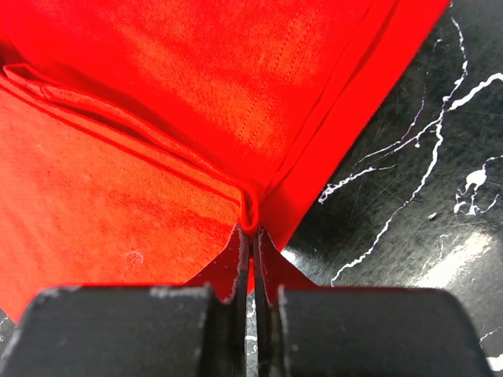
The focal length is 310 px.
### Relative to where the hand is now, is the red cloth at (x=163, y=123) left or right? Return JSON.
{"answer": "left"}

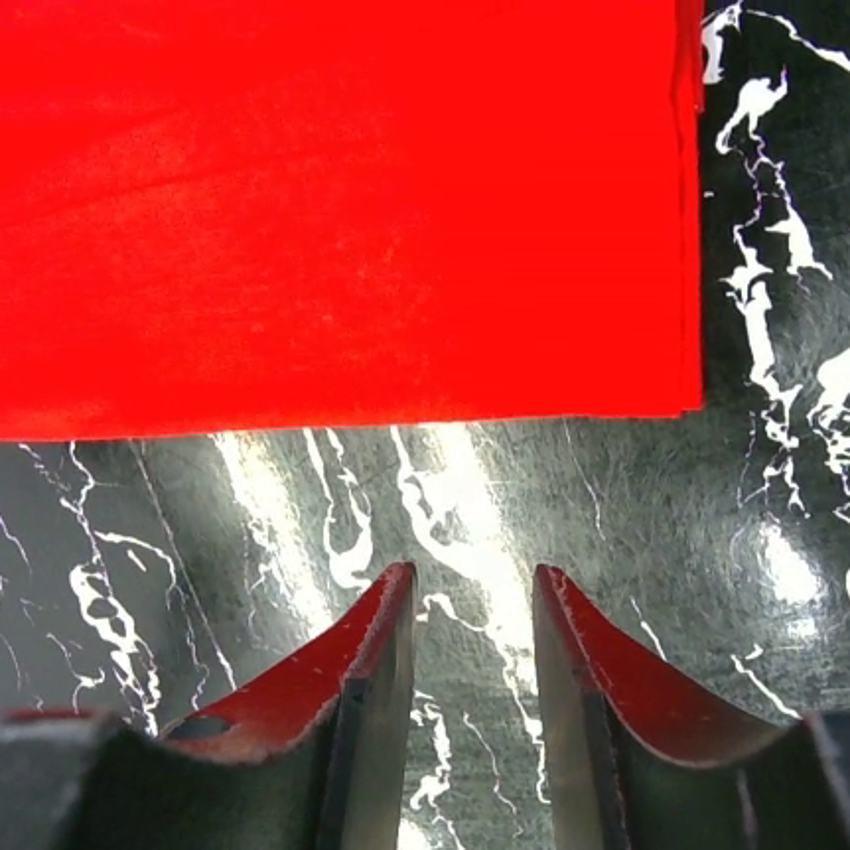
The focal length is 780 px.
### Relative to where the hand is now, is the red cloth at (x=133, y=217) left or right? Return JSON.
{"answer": "left"}

